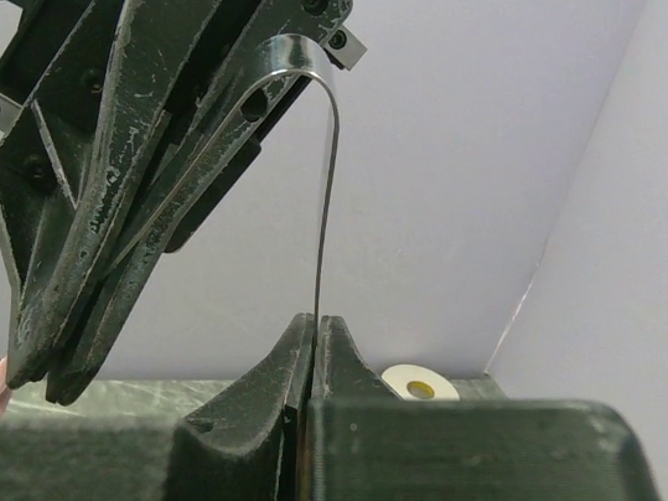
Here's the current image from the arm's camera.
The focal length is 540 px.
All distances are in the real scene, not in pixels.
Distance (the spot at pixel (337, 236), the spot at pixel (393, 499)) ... 67.8 cm
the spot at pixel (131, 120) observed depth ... 11.8 cm
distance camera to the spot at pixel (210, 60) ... 13.6 cm
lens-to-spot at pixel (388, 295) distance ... 77.8 cm
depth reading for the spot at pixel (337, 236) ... 70.9 cm
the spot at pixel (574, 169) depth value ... 76.8 cm
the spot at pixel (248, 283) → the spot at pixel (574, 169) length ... 48.9 cm
